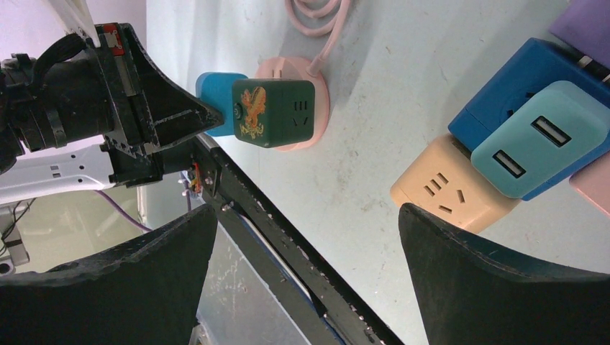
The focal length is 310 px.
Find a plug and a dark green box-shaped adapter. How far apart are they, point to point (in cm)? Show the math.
Plug: at (441, 183), depth ~ 18.4 cm
Dark green box-shaped adapter: at (274, 106), depth ~ 25.7 cm
Gap across the image ~ 12.4 cm
Depth gap = 25.7 - 18.4 = 7.3 cm
Distance = sqrt(gap across the image**2 + depth gap**2) = sqrt(12.4**2 + 7.3**2) = 14.4 cm
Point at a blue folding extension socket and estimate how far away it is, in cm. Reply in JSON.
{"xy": [541, 65], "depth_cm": 14.8}
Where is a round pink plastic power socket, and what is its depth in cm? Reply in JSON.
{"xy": [280, 67], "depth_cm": 31.8}
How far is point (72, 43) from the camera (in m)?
0.213
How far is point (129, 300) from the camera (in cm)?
7.9
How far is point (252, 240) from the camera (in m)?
0.486
